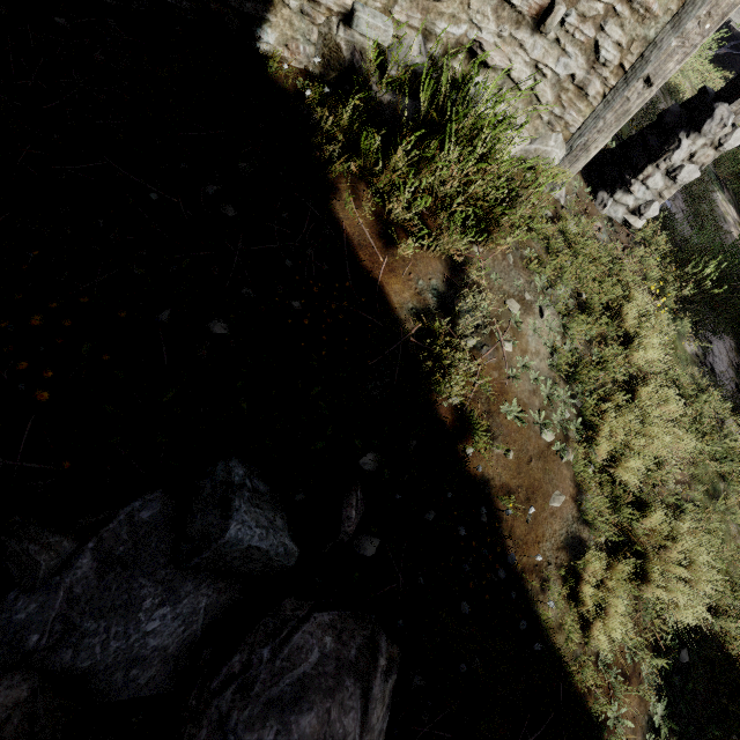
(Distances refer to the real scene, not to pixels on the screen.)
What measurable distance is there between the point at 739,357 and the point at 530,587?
206 inches

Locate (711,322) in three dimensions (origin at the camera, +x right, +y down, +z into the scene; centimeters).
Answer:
(435, -61, 471)

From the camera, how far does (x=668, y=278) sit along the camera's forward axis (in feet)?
15.7

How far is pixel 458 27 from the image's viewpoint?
2.87 metres

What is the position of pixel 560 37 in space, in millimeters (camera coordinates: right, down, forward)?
(1546, -2702, 3008)

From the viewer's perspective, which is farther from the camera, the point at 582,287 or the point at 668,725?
the point at 582,287

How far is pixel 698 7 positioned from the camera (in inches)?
113

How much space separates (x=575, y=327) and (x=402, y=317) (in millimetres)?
1864

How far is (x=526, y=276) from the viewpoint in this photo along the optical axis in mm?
3443

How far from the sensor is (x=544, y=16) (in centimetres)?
283

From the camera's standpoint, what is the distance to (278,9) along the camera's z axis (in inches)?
104

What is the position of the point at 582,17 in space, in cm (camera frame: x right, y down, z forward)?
(167, -276, 290)

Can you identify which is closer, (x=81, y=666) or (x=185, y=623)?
(x=81, y=666)

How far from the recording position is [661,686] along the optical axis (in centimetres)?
289

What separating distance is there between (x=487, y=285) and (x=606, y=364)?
4.83 feet

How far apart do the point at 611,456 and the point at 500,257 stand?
205 centimetres

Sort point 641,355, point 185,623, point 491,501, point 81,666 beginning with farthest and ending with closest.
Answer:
point 641,355 > point 491,501 > point 185,623 > point 81,666

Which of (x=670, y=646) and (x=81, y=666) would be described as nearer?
(x=81, y=666)

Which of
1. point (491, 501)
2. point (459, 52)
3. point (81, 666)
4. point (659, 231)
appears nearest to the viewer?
point (81, 666)

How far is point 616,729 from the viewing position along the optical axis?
2.51m

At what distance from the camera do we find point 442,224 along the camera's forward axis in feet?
9.50

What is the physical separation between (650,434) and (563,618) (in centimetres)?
197

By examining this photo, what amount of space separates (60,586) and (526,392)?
302 centimetres
